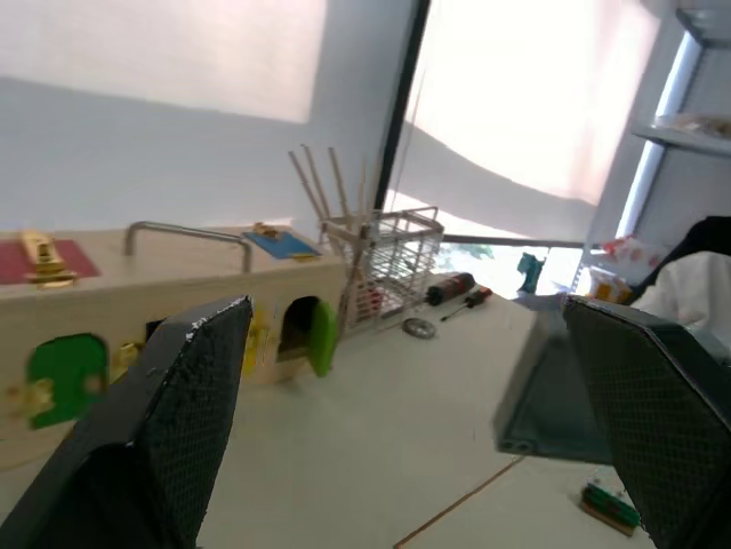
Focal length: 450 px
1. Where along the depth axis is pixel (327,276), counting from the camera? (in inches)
17.5in.
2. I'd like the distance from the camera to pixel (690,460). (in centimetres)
6.5cm.
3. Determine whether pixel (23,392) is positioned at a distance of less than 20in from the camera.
Yes.
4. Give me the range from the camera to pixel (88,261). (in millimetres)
335mm.
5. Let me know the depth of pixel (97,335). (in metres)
0.308m.
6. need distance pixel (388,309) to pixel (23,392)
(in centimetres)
42.2cm.
